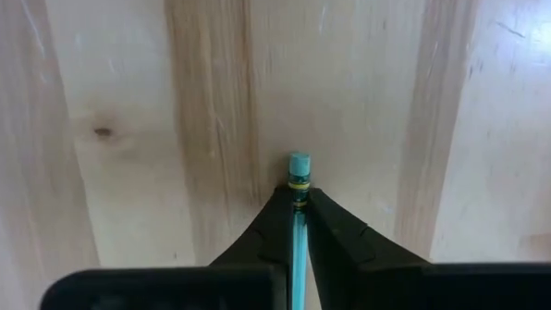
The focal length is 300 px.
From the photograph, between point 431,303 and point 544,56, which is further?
point 544,56

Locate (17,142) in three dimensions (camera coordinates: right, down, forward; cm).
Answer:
(-7.4, -0.4, 8.6)

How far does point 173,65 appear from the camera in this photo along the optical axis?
0.280ft

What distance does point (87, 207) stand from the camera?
96 millimetres

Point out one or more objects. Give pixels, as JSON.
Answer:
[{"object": "yellow band", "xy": [298, 185]}]

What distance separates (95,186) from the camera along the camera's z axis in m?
0.094

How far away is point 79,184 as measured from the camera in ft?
0.305

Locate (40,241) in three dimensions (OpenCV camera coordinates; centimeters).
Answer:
(-7.6, 2.8, 9.7)

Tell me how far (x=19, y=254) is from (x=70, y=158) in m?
0.039

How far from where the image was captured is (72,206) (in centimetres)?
9.5

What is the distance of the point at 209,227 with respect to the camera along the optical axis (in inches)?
4.14

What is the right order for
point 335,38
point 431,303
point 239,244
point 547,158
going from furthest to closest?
point 547,158, point 335,38, point 239,244, point 431,303

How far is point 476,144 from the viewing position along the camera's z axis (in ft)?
0.365

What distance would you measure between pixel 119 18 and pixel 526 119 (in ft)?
0.462

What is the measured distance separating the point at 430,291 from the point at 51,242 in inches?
4.37

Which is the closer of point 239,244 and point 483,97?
point 239,244

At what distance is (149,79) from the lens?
0.086 meters

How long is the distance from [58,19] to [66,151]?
36 millimetres
